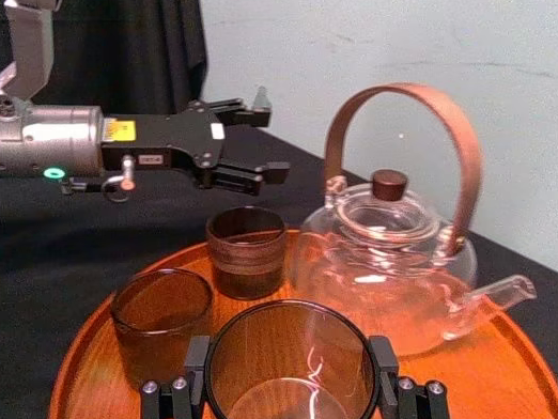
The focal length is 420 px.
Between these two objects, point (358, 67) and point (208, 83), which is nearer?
point (358, 67)

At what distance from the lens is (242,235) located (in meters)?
0.403

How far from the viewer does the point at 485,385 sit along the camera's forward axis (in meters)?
0.287

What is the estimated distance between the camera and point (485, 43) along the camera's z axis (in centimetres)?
44.1

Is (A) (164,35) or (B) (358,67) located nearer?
(B) (358,67)

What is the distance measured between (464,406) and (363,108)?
0.436 m

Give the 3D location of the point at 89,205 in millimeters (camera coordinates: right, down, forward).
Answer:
(-245, -5, 541)

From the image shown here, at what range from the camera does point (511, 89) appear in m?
0.428

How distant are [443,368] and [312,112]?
0.503 metres

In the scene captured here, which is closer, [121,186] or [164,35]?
[121,186]

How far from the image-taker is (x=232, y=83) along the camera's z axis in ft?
3.075

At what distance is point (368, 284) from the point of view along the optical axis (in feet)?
0.962

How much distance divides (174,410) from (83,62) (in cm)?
99.7

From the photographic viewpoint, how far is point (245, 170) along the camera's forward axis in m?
0.346

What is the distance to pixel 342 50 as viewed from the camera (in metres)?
0.621

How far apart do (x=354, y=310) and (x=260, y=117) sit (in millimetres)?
209

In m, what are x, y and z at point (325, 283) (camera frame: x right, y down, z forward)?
(0.034, 0.055, 0.311)

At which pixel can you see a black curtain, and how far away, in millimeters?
(160,34), 975 millimeters
